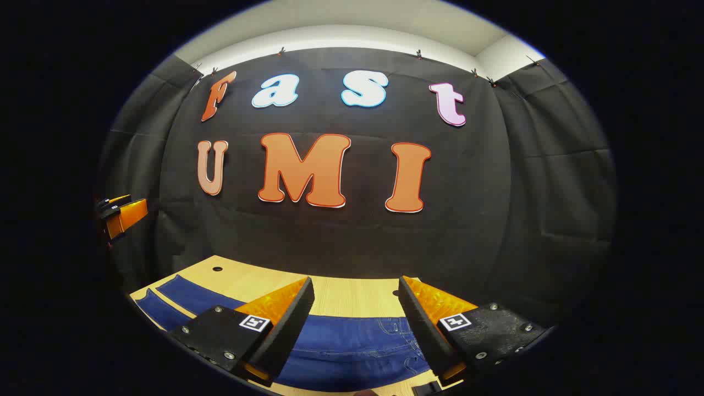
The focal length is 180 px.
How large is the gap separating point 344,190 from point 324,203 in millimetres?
80

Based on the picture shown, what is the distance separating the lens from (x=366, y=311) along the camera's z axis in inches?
17.12

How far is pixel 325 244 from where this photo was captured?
62.0 cm

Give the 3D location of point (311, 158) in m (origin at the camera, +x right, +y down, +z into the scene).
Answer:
(-0.136, -0.160, 0.528)

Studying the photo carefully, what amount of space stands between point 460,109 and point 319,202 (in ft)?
2.31

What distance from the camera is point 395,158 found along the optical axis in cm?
55.2

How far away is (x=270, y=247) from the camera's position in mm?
622

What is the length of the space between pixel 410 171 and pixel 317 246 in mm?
447

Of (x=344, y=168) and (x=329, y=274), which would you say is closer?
(x=344, y=168)

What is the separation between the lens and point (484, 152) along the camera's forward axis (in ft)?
1.82

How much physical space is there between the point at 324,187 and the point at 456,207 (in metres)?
0.51

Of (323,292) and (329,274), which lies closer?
(323,292)

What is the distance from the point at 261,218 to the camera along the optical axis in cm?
58.1

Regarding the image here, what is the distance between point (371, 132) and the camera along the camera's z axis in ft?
1.74

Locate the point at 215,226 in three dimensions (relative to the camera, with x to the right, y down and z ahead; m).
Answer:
(-0.605, 0.117, 0.589)

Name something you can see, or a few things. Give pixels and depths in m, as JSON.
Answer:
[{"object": "pale wooden table", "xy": [352, 294], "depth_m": 0.536}]

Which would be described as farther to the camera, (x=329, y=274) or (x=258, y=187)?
(x=329, y=274)

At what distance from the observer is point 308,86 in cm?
48.2
